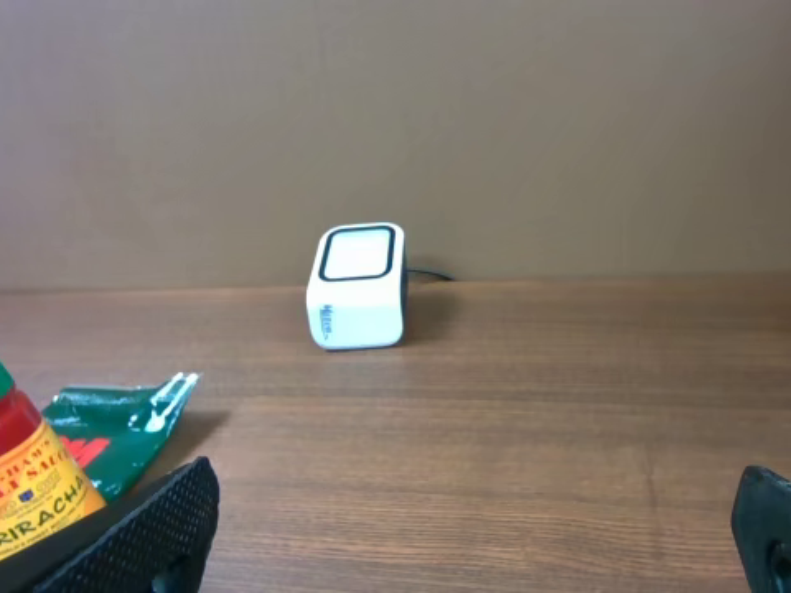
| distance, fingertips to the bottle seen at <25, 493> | 23.8 centimetres. |
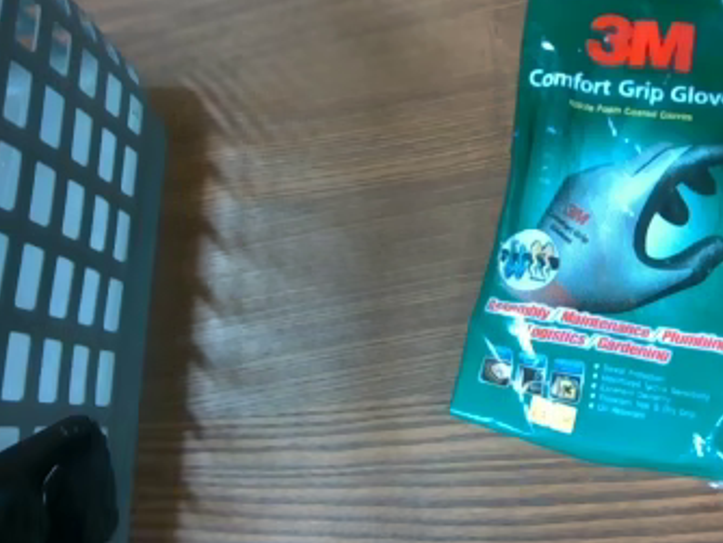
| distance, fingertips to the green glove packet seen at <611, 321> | 25.5 centimetres. |
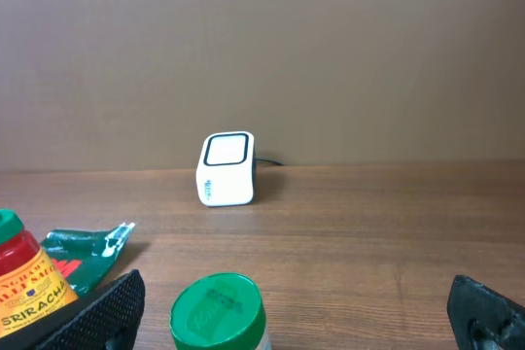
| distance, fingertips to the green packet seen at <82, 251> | 41.5 centimetres. |
